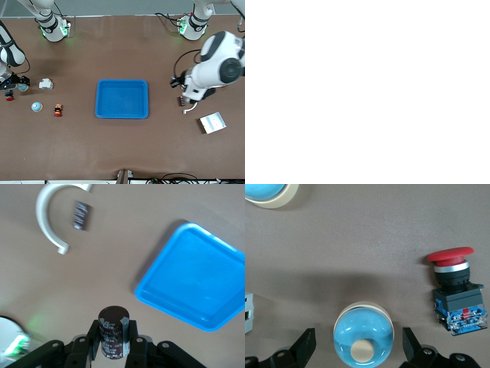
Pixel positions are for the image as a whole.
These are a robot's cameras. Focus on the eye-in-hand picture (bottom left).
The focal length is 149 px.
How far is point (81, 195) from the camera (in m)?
0.358
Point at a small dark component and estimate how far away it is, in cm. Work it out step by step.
Pixel: (81, 215)
Opposite edges: (77, 229), (82, 203)
Apparent size = √((82 - 77)² + (229 - 203)²) = 26 px
Real size ≈ 6.1 cm
Distance from the camera = focal length × real size / apparent size = 149 × 6.1 / 26 = 35.0 cm
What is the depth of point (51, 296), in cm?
51.3
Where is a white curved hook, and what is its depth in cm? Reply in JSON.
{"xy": [42, 216], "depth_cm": 37.0}
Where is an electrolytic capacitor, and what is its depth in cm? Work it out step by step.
Pixel: (113, 338)
Opposite edges: (113, 305), (114, 359)
Apparent size = √((114 - 113)² + (359 - 305)²) = 54 px
Real size ≈ 5.1 cm
Distance from the camera = focal length × real size / apparent size = 149 × 5.1 / 54 = 14.1 cm
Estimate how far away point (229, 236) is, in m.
0.388
